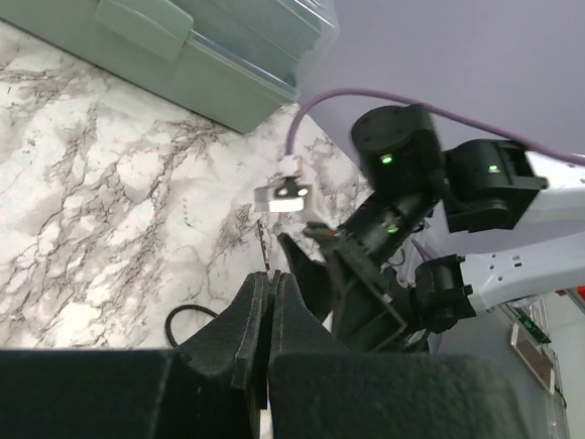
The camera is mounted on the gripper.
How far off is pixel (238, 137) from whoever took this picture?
Approximately 23.8 in.
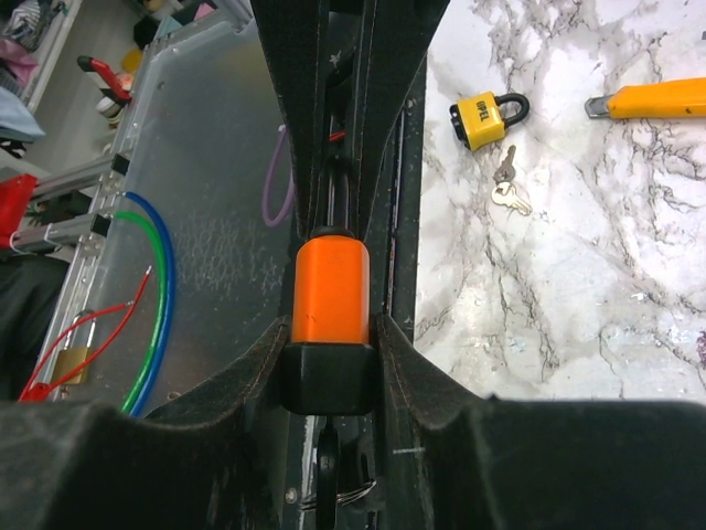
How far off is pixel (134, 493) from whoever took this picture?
Approximately 1.6 in.
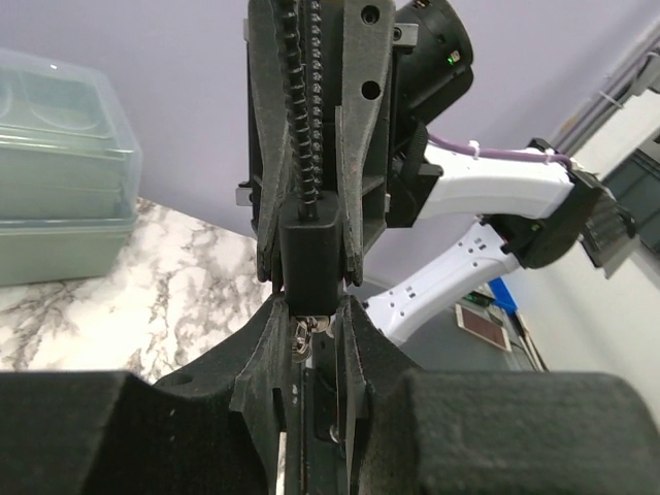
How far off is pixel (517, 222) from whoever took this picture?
Approximately 17.9 in.
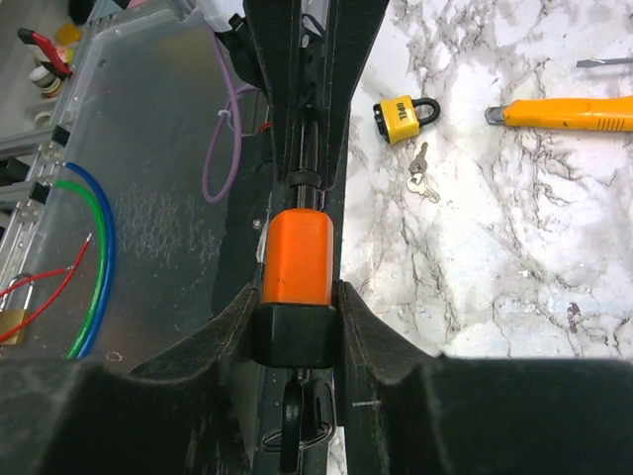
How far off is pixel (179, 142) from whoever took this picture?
Approximately 22.8 in.
